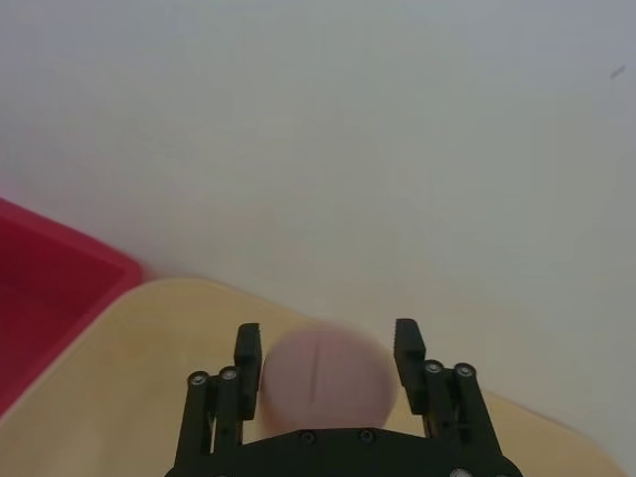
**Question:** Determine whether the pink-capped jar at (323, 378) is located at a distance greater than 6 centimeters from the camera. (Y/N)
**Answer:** Y.

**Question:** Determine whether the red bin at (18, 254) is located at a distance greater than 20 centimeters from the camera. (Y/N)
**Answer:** Y.

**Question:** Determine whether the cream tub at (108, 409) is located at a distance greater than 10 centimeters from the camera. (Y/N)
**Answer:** Y.

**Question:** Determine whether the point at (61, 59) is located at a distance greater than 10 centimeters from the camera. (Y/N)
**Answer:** Y.

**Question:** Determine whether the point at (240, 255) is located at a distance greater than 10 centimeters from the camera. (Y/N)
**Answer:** Y.

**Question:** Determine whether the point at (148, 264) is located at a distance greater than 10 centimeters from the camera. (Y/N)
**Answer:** Y.

